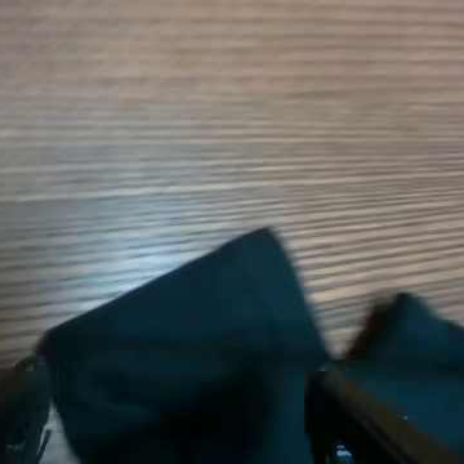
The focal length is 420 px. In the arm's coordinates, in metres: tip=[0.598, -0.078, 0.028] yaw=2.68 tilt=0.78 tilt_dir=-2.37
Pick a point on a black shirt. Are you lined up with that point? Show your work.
Black shirt: at (200, 329)
Where the gripper would land if it went straight down: (147, 373)
Gap right in the picture ~ 0.018 m
Gap up in the picture ~ 0.013 m
Picture right, in the arm's axes = (cos(yaw), sin(yaw)) = (cos(2.68), sin(2.68)) = (-0.895, 0.445)
Picture up, in the arm's axes = (-sin(yaw), cos(yaw)) = (-0.445, -0.895)
Move = gap right * picture right + gap up * picture up = 0.018 * (-0.895, 0.445) + 0.013 * (-0.445, -0.895) = (-0.022, -0.004) m
Goal = tip + move = (0.598, -0.078) + (-0.022, -0.004) = (0.576, -0.082) m
Length of the move = sqrt((-0.022)**2 + (-0.004)**2) = 0.022 m
Lined up (within 0.02 m)? 0.022 >= 0.02, so no
